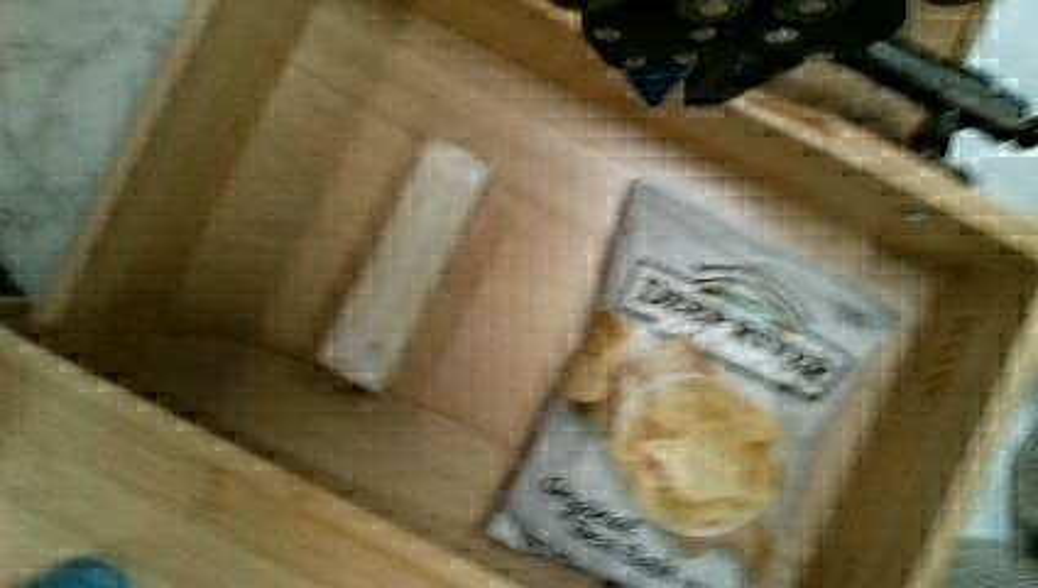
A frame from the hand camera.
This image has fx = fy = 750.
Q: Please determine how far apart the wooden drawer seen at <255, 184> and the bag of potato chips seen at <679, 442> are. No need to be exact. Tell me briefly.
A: That's roughly 9 inches.
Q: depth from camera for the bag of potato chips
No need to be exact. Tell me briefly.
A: Roughly 13 inches from the viewpoint.
